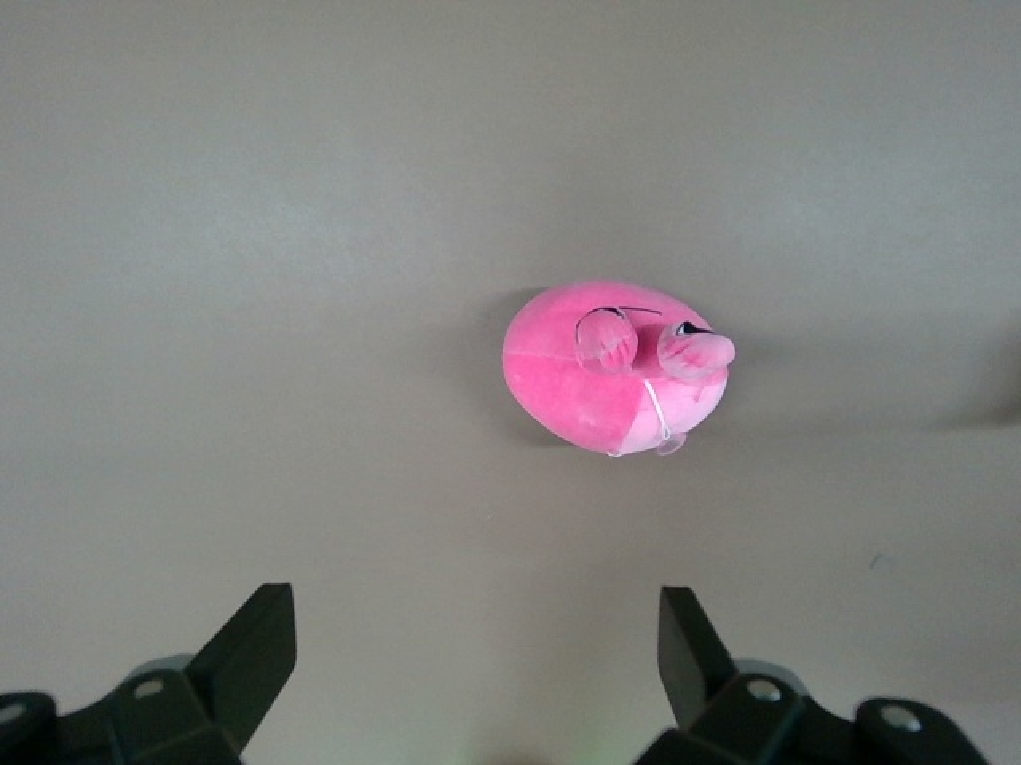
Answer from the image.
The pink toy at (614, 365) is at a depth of 432 mm.
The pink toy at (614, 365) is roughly 184 mm across.
